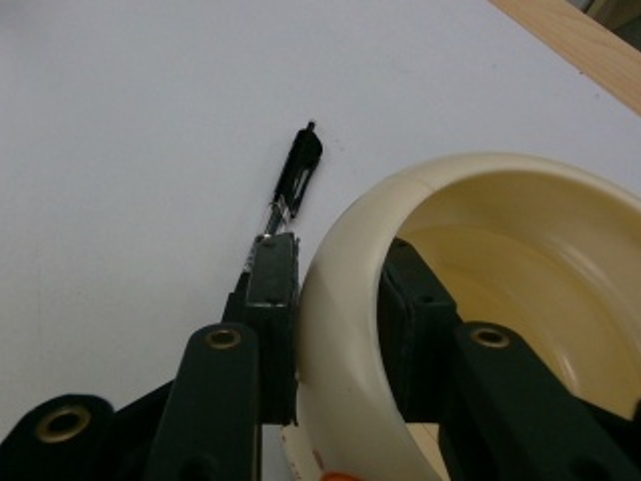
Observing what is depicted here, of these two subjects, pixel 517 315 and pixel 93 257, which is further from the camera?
pixel 93 257

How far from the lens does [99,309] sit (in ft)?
0.574

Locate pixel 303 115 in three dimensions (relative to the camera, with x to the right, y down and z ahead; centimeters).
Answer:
(-1.0, -7.0, 24.2)

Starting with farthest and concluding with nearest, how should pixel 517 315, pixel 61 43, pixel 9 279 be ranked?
pixel 61 43
pixel 9 279
pixel 517 315

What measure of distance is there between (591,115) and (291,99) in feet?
0.593

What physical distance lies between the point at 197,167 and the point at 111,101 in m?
0.067

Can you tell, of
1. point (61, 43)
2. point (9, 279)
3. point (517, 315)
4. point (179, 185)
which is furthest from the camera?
point (61, 43)

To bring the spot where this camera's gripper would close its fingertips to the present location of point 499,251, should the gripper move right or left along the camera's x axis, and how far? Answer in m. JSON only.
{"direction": "right", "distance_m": 0.053}

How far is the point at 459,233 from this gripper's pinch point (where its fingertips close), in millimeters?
45

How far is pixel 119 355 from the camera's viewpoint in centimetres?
16.7

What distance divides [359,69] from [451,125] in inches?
2.57

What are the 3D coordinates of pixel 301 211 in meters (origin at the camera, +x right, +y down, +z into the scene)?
(-0.010, -0.014, 0.211)

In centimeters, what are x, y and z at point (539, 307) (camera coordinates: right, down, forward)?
(7.0, 2.1, 14.3)

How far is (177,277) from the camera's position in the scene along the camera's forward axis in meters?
0.186

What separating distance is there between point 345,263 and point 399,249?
0.071ft

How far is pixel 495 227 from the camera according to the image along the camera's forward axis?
0.417 ft

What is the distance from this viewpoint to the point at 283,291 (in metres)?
0.081

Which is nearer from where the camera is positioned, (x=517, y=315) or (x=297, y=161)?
(x=517, y=315)

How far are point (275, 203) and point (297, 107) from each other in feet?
0.241

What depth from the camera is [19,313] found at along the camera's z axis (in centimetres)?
16.9

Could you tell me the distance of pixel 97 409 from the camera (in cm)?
6.0

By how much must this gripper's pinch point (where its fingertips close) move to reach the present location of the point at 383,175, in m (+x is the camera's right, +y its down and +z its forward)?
(0.031, -0.040, 0.115)

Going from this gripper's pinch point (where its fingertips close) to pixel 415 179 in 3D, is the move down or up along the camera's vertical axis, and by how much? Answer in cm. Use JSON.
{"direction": "up", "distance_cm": 1.9}

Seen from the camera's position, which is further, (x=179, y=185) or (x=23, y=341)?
(x=179, y=185)

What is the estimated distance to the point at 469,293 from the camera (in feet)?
0.504

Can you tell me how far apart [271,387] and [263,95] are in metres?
0.203

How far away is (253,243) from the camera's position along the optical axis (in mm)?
199
